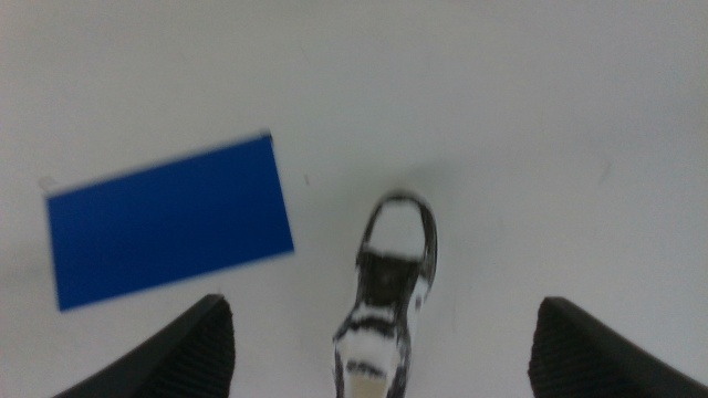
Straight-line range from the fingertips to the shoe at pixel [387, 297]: 17.7 cm.
